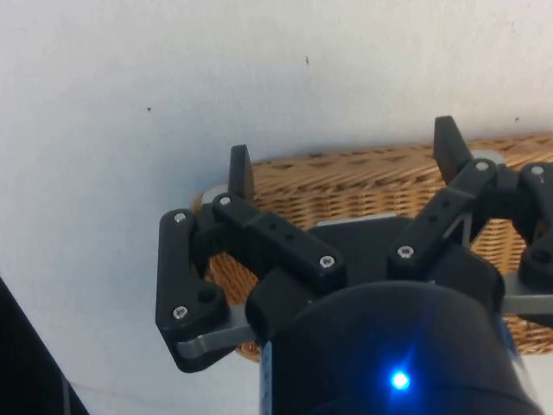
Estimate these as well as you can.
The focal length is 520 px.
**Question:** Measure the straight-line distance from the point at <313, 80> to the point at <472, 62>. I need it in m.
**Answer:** approximately 0.100 m

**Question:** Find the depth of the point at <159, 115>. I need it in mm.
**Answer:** approximately 366 mm

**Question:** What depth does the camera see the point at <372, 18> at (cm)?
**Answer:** approximately 31.9 cm

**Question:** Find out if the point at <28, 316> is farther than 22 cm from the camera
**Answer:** yes

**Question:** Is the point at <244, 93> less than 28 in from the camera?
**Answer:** yes

